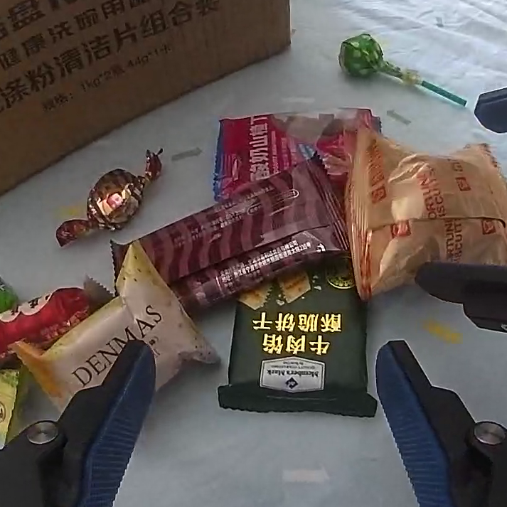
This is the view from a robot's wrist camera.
If the maroon wafer pack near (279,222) and the candy near (117,193) were packed into a tray keeping their left-to-right order from the photo, which end would the candy near (117,193) go in, right or left?
(a) left
(b) right
Answer: a
If the camera pans steadily, which direction, left or right, makes the green lollipop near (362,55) drop out of view soonest?
(a) left
(b) right
Answer: a
If the arm picks up the green lollipop and sets it down on the maroon wafer pack, is its sideways motion in the image rightward?
(a) no
(b) yes
Answer: a
Should the photographer's focus distance for the green lollipop be set farther or nearer compared with that for the dark green cracker packet near (299,328)?
(a) nearer
(b) farther
Answer: b
Reading the objects left to right like words in a sentence, does the dark green cracker packet near (299,328) come after or before the candy near (117,193)?
(a) before
(b) after
Answer: b
Using the usual image convention with the origin at the top-left corner, which has a smaller row index: the maroon wafer pack or the dark green cracker packet near (299,328)?
(a) the maroon wafer pack
(b) the dark green cracker packet
Answer: a
